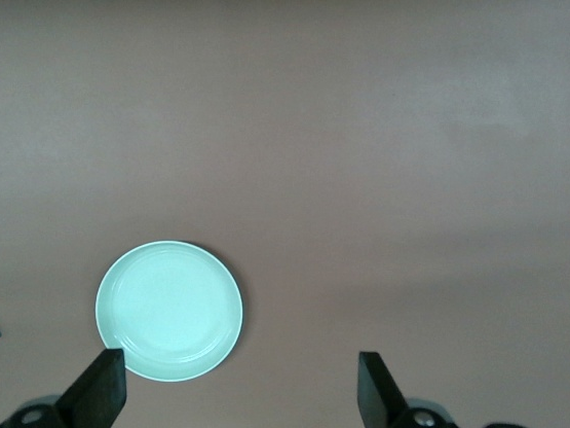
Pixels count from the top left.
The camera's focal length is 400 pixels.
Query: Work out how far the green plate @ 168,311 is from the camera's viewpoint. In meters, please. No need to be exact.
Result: 0.55 meters
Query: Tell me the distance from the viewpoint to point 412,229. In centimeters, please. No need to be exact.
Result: 57 centimeters
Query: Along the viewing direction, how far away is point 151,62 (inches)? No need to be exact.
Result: 21 inches
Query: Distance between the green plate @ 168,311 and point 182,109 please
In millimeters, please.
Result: 280 millimeters
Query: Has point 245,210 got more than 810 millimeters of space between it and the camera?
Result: no
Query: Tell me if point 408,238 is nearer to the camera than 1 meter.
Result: yes
